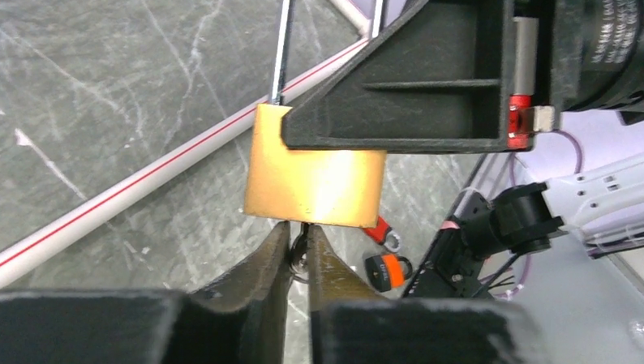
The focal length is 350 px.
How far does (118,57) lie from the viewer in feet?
1.399

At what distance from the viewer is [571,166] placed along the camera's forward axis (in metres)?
0.697

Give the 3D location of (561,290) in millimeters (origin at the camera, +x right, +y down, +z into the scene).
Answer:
(429, 195, 625)

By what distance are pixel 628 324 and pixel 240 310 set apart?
0.902 metres

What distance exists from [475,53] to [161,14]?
0.490m

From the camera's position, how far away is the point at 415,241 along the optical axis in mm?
518

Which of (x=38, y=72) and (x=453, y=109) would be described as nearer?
(x=453, y=109)

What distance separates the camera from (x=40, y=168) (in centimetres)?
33.5

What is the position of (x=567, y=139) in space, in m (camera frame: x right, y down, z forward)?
(0.467, -0.082, 0.672)

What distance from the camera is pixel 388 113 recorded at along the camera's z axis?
136 mm

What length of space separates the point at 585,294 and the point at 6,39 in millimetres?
956

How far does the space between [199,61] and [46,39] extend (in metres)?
0.172

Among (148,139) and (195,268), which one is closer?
(195,268)

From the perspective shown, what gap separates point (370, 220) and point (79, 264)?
0.302m

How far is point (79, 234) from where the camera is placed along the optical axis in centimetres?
30.9

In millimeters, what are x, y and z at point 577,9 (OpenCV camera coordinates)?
(87, -59, 122)

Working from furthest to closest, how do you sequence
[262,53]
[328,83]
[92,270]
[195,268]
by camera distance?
1. [262,53]
2. [195,268]
3. [92,270]
4. [328,83]

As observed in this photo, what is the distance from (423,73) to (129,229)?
12.94 inches

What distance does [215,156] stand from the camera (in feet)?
1.406

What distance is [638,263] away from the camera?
798mm

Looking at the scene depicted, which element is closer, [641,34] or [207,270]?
[641,34]

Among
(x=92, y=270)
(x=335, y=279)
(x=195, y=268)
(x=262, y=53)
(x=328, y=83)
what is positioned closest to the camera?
(x=335, y=279)

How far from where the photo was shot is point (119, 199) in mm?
333
